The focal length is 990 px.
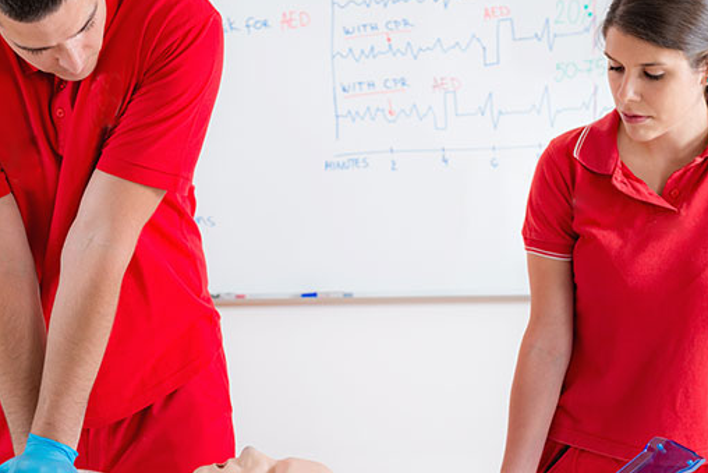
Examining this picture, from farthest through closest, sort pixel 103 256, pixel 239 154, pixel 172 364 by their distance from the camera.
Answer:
pixel 239 154 → pixel 172 364 → pixel 103 256

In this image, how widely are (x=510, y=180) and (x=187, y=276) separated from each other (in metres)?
1.39

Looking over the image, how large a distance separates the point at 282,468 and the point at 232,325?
64.5 inches

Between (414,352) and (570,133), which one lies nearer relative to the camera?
(570,133)

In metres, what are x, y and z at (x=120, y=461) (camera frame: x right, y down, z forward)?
(-0.38, 0.36, 1.57)

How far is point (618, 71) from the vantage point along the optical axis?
150 centimetres

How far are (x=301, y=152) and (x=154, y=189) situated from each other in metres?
1.37

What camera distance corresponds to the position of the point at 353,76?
8.97 feet

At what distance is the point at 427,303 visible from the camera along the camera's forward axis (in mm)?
2783

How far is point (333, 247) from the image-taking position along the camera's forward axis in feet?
9.01

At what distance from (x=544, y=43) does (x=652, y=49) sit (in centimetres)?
136

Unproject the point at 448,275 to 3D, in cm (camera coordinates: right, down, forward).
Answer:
(26, 11, 277)

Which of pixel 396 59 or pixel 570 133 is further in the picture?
pixel 396 59

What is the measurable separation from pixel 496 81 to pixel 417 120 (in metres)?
0.25

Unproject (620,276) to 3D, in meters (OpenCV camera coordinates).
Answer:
(0.41, 0.06, 1.51)

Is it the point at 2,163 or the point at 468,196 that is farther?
the point at 468,196

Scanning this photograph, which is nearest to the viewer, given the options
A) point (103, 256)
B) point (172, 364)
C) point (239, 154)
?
point (103, 256)

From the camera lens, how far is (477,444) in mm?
2796

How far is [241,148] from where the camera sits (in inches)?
107

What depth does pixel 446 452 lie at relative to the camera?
279cm

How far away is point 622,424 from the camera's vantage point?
1525 mm

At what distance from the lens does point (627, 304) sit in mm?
1515

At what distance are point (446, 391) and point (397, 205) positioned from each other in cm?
54
